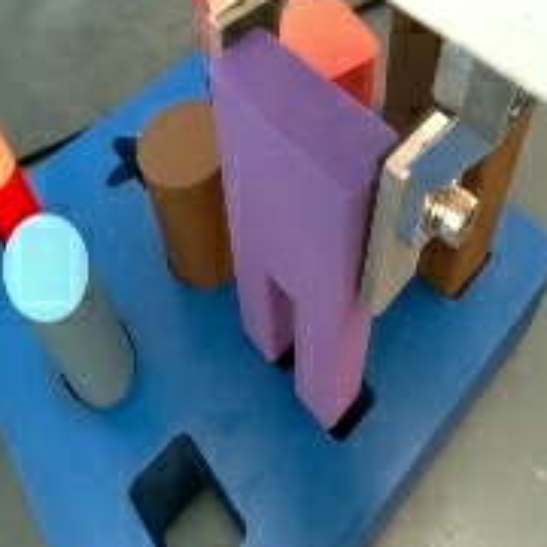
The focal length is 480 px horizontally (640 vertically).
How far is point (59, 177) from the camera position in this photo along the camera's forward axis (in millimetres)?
270

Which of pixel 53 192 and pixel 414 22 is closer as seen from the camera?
pixel 414 22

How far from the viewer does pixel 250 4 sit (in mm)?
148

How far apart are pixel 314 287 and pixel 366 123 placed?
1.58 inches

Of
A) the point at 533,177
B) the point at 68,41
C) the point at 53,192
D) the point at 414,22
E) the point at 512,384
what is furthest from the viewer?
the point at 68,41

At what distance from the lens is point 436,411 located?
7.35 inches

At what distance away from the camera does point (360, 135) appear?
4.90 inches

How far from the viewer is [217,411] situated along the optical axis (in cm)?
19.5

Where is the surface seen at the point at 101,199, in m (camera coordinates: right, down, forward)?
(-0.092, -0.030, 0.259)

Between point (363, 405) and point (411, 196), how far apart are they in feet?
0.393

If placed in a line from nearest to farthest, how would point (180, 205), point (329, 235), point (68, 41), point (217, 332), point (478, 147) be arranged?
point (478, 147) → point (329, 235) → point (180, 205) → point (217, 332) → point (68, 41)

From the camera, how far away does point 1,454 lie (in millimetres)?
248

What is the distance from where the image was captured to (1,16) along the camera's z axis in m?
0.339

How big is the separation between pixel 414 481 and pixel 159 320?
128mm

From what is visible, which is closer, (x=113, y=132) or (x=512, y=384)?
(x=512, y=384)

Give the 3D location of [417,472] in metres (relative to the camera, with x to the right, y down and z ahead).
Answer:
(0.062, 0.064, 0.200)

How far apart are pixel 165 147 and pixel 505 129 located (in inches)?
5.38

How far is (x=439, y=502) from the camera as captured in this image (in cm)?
21.8

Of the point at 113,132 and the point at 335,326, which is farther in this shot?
the point at 113,132

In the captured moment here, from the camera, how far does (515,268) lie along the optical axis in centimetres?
21.5

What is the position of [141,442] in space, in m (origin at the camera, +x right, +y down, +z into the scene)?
(-0.054, 0.052, 0.191)

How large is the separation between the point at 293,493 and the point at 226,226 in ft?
0.290

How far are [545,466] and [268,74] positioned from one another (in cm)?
19.2
